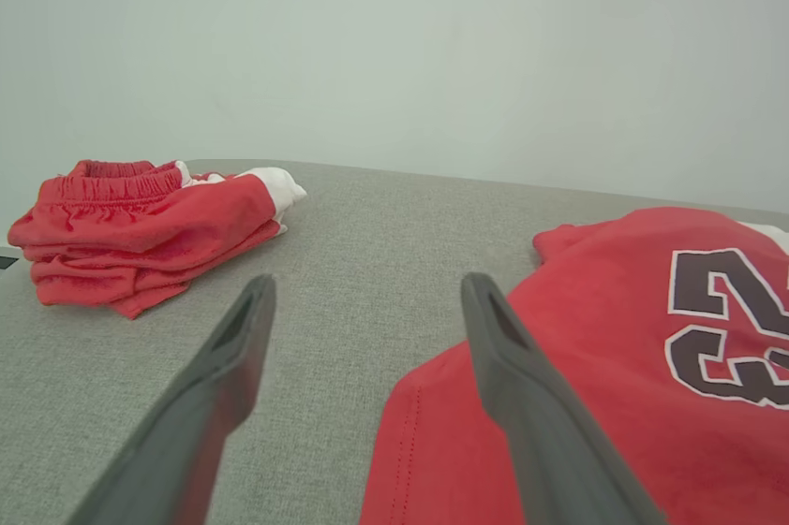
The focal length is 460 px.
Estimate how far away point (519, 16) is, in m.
0.560
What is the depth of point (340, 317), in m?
0.279
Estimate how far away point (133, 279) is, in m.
0.270
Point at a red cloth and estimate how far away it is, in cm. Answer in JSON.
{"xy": [122, 234], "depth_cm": 25.4}
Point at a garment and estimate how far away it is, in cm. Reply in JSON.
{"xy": [755, 353], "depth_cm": 23.6}
